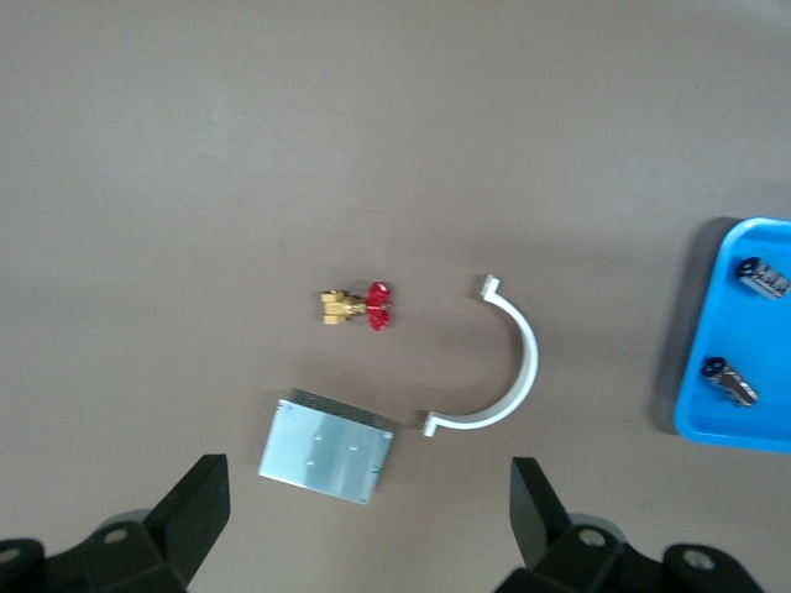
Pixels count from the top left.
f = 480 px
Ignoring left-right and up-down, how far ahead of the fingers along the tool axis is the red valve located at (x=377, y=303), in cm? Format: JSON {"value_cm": 33.9}
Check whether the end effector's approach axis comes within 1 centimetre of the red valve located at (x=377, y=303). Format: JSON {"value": false}
